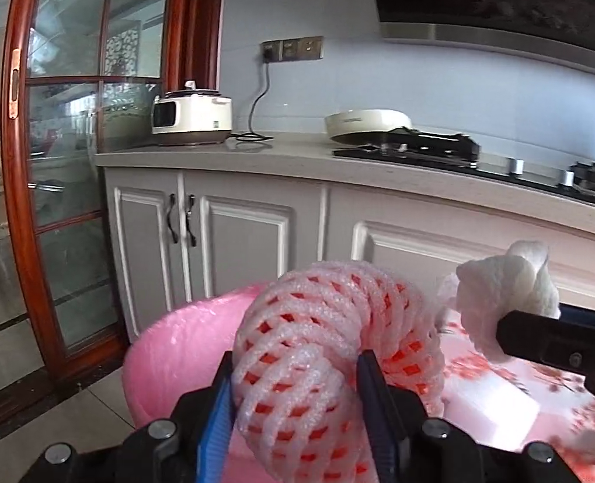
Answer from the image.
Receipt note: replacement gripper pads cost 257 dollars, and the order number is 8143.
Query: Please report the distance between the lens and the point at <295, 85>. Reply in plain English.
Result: In this image, the depth of the point at <295, 85> is roughly 1247 mm.
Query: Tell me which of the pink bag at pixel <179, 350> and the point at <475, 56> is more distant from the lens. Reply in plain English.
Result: Depth comparison of the pink bag at pixel <179, 350> and the point at <475, 56>: the farther is the point at <475, 56>.
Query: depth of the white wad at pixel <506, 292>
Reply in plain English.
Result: From the viewpoint of this photo, the white wad at pixel <506, 292> is 123 mm away.
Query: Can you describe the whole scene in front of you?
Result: You are in a kitchen with pale cabinets, a light countertop and a wood-framed glass door on the left. A white appliance and a gas stove with a cream-coloured pan or bowl are on the counter. In the foreground you hold foam netting near a pink container, and another gripper on the right holds a crumpled white wad above a floral surface.
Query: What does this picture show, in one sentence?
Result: Your gripper is holding a piece of pinkish-white foam netting in a kitchen, with a pink container behind it.
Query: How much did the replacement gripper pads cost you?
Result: 257 dollars
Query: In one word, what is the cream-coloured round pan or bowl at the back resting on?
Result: Stove
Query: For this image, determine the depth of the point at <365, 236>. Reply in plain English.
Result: Measured from the camera, the point at <365, 236> is 649 mm away.
